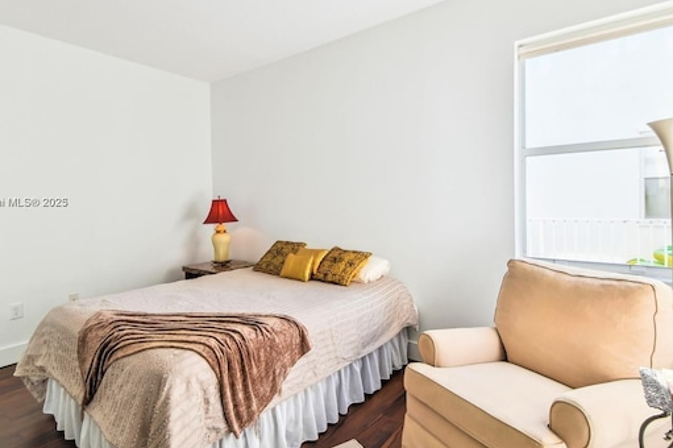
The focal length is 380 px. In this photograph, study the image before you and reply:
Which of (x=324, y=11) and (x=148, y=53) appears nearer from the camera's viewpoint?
(x=324, y=11)

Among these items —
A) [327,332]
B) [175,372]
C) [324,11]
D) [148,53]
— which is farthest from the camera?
[148,53]

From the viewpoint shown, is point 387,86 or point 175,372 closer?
point 175,372

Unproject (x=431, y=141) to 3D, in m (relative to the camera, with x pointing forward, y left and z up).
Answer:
(2.68, -0.67, 0.59)

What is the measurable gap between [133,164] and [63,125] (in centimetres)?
64

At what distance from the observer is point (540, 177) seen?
2.47 m

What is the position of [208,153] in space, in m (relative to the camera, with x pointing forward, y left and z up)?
(4.13, 1.45, 0.80)

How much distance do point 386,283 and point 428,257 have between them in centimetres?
36

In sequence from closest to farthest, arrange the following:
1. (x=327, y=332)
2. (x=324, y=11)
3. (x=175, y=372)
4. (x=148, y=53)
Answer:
(x=175, y=372) < (x=327, y=332) < (x=324, y=11) < (x=148, y=53)

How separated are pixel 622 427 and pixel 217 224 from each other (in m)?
3.56

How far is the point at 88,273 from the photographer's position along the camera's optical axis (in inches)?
126

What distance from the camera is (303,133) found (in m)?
3.38

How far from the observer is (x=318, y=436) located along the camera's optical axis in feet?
6.62

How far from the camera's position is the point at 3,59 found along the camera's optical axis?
263 centimetres

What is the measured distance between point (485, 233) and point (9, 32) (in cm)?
375

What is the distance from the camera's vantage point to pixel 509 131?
7.85ft

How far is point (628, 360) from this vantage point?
4.99ft

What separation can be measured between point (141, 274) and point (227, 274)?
1130 mm

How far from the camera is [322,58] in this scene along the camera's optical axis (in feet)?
10.5

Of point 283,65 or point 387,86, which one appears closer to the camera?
point 387,86

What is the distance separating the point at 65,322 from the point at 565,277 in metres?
2.48

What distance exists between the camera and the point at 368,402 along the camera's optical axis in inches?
93.1

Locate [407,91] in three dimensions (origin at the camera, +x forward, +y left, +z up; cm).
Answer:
(276, -52, 99)
